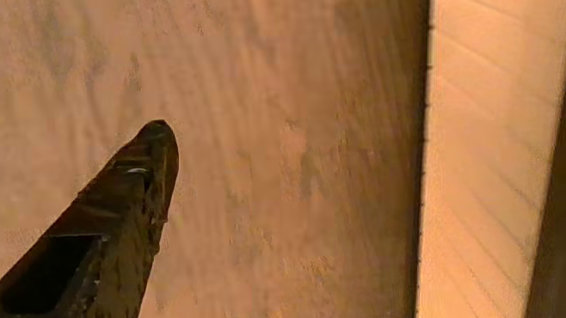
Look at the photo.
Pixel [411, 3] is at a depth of thirty-eight centimetres.
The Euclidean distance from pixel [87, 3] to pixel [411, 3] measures twenty-one centimetres.
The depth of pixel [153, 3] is thirty-five centimetres.
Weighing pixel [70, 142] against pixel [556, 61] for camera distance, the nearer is pixel [556, 61].
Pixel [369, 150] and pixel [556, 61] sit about twenty-six centimetres from each other.
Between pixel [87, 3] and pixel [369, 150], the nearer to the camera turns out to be pixel [87, 3].
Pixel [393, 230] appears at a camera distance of forty-six centimetres.
